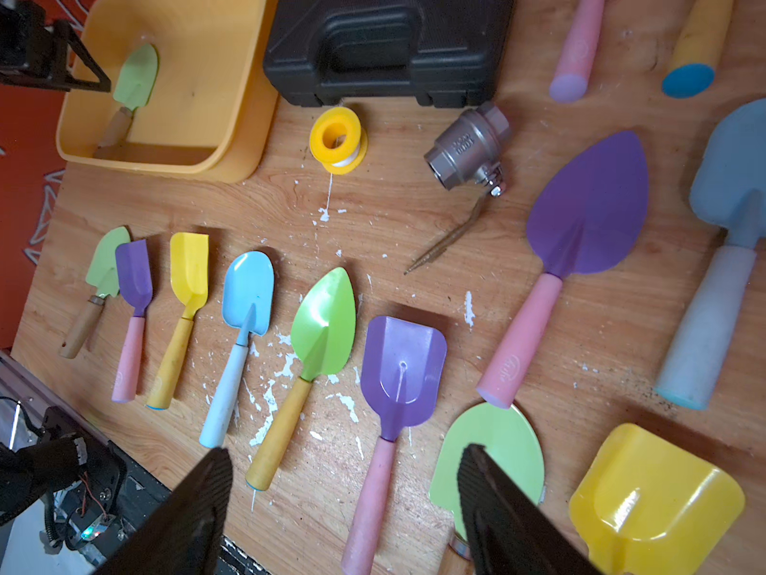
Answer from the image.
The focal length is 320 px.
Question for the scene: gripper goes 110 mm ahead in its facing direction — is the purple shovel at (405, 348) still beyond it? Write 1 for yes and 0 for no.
1

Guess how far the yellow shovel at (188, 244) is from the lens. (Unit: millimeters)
Approximately 412 mm

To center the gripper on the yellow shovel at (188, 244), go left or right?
Left

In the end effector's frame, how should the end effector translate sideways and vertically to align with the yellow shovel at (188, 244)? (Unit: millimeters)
Left 205 mm, down 58 mm

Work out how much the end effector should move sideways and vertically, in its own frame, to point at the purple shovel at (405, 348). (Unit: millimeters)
Right 51 mm, down 92 mm

